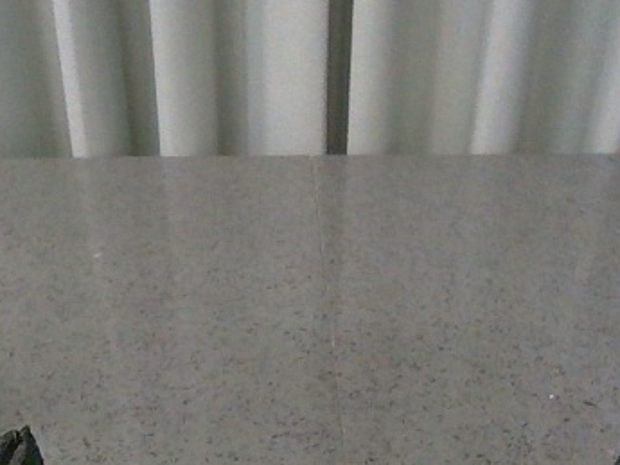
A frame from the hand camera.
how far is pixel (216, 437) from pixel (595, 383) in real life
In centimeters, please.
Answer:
20.1 centimeters
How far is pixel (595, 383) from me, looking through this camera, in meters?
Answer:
It's about 0.383 meters away.
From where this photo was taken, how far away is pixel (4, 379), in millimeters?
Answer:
That's 361 millimeters.
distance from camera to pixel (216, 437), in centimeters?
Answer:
Its depth is about 33.1 centimeters.
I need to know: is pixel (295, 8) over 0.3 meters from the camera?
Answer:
Yes
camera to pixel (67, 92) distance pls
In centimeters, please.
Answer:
I'd say 66.3 centimeters.
